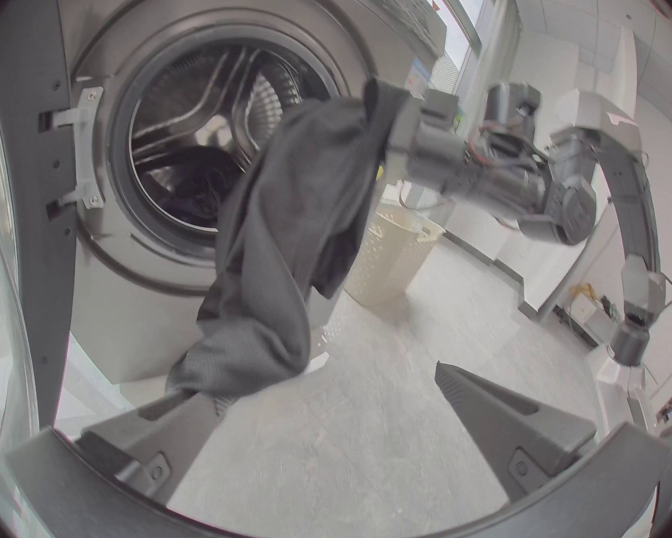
i need the depth for the spot at pixel (401,326) roughly 30.2 inches
Is the spot at pixel (333,345) nearer the camera than the spot at pixel (417,436), or is it the reverse? the spot at pixel (417,436)
Out of the spot at pixel (210,197) and the spot at pixel (450,320), which one is the farther away? the spot at pixel (450,320)
How much further from the lens than the spot at pixel (383,449) is the spot at pixel (422,340)? roughly 13.9 inches
